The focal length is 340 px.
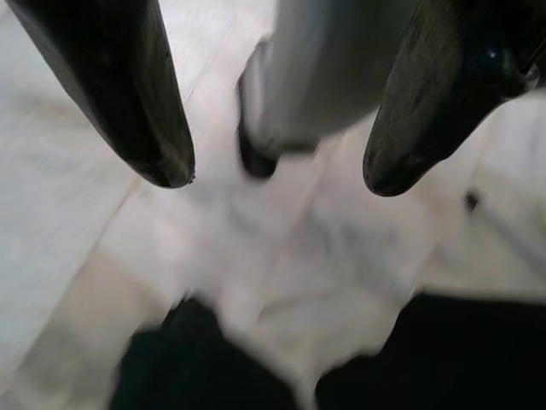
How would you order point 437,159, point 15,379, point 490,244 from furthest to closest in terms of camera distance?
point 490,244 > point 15,379 > point 437,159

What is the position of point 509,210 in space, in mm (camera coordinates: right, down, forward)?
(554, 1, 795)

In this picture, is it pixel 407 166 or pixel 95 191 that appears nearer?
pixel 407 166

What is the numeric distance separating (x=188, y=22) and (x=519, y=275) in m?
0.893

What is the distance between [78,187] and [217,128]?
0.816 ft

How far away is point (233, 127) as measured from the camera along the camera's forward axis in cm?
59.5

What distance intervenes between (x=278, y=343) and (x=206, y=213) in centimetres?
26.6

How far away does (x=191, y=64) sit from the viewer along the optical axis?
58.3 centimetres

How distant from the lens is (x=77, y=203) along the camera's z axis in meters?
0.560

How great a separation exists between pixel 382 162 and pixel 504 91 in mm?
33

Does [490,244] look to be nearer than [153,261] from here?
No

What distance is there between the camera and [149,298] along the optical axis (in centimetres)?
57.6

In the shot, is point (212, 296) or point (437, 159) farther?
point (212, 296)

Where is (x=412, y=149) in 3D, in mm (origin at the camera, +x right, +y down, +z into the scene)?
(31, -13, 75)

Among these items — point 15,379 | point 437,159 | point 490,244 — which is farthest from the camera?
point 490,244

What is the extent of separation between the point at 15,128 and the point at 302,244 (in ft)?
1.673

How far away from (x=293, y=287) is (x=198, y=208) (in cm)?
22.0

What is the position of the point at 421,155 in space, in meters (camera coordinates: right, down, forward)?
(0.033, -0.012, 0.075)

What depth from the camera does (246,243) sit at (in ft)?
1.976

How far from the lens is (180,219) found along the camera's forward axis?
58.4 cm

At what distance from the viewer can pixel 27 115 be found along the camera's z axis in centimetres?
55.0

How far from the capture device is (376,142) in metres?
0.094

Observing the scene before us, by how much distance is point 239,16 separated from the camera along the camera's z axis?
59.4 centimetres
